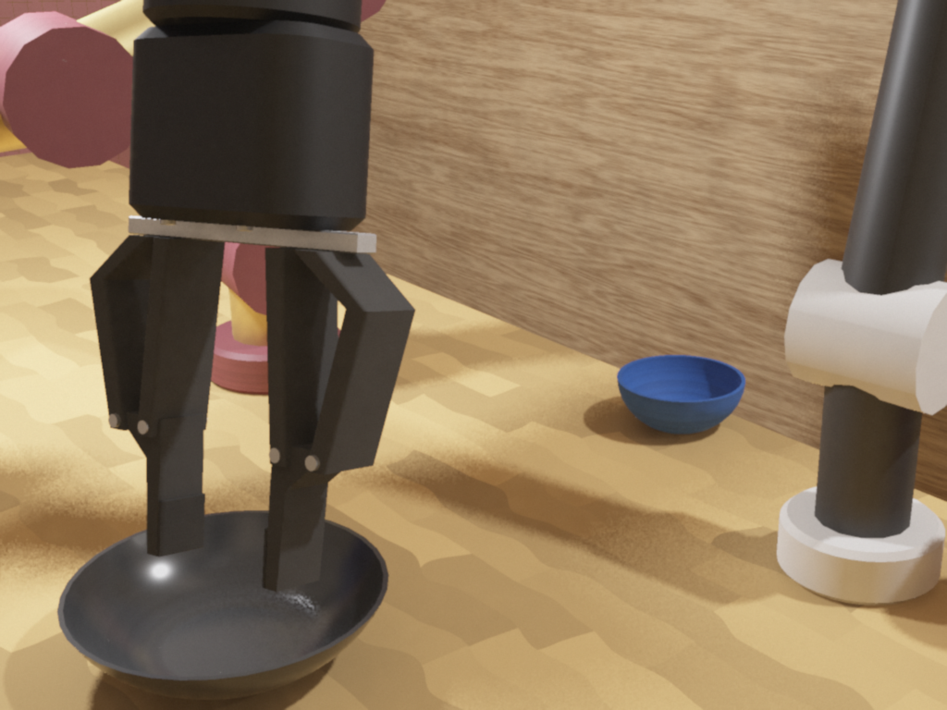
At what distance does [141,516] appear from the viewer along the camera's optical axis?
901 mm

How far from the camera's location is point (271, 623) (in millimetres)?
765

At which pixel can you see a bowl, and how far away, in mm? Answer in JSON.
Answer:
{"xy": [218, 610], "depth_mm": 779}

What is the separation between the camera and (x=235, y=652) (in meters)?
0.739

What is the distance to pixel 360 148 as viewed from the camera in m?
0.405

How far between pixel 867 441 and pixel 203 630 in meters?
0.393

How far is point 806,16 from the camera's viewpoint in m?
1.341

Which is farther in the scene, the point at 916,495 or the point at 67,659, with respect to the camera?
the point at 916,495

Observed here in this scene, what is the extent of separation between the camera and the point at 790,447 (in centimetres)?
98.4

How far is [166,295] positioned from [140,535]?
0.394 metres

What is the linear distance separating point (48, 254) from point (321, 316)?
117.0 cm

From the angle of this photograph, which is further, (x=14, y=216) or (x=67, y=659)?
(x=14, y=216)

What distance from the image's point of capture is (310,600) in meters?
0.780

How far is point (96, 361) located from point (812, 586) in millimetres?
672

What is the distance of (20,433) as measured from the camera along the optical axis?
1.035m

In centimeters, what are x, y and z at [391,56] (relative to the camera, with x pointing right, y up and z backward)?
(-11.9, 43.5, -194.7)

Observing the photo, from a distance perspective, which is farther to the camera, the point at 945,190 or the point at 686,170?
the point at 686,170

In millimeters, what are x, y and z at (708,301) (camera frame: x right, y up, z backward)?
(272, 61, -1544)
